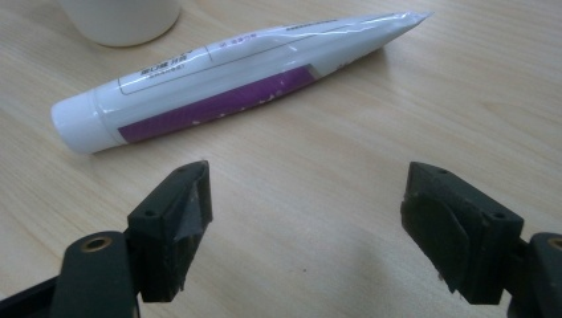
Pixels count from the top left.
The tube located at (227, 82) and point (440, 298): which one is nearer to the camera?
Point (440, 298).
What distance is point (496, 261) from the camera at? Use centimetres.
6.6 cm.
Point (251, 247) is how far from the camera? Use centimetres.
12.5 cm.
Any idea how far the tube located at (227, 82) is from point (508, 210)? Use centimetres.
12.3 cm.
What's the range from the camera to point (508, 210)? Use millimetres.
67 mm.
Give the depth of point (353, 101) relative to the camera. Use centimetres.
16.6 cm.
